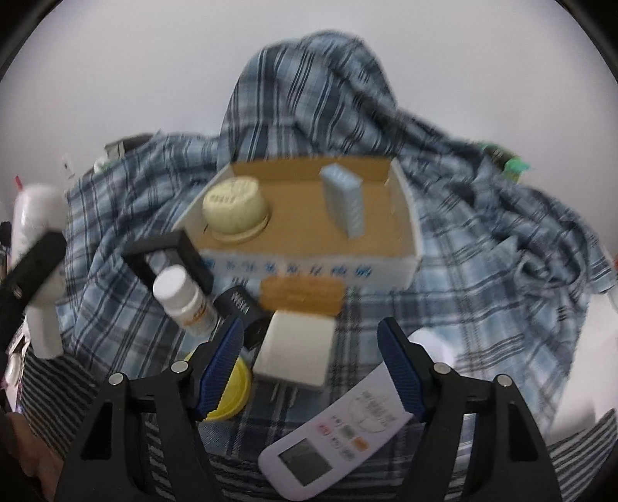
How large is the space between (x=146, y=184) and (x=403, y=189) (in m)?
0.399

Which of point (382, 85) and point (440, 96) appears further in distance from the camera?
point (440, 96)

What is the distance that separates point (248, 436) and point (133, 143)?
2.026 feet

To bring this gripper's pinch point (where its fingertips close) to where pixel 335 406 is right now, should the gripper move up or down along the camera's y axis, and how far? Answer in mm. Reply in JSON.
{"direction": "down", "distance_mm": 51}

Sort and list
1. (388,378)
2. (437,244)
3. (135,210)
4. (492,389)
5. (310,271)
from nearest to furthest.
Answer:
(492,389)
(388,378)
(310,271)
(437,244)
(135,210)

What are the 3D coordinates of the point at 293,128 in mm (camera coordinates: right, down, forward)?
(-21, -190, 310)

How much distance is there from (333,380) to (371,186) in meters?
0.258

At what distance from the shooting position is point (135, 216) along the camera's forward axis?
0.288m

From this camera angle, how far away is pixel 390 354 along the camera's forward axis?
94mm

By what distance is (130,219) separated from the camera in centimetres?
28.2

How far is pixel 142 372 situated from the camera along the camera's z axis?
15.3 cm

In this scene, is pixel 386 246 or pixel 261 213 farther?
pixel 261 213

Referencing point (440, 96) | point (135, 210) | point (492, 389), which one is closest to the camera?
point (492, 389)

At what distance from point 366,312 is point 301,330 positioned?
0.193 ft

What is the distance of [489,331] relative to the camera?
0.146 meters

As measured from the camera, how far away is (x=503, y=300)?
0.152m

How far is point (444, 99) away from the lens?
349 mm

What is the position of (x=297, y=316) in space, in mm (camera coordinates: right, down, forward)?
(-7, 41, 162)

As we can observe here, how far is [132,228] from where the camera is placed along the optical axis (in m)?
0.290

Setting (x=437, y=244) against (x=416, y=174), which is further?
(x=416, y=174)

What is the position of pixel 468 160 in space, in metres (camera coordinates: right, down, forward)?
(0.230, -0.141, 0.263)

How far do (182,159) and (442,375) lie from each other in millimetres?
439

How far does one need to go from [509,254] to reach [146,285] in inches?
14.06

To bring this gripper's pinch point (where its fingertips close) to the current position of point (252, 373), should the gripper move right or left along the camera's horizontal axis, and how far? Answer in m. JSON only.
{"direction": "left", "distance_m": 0.042}

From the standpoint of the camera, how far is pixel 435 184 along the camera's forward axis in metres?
0.280

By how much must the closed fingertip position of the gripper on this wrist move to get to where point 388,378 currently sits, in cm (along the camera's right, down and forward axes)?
(4.9, 3.9, 0.0)

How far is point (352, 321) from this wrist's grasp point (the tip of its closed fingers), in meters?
0.061
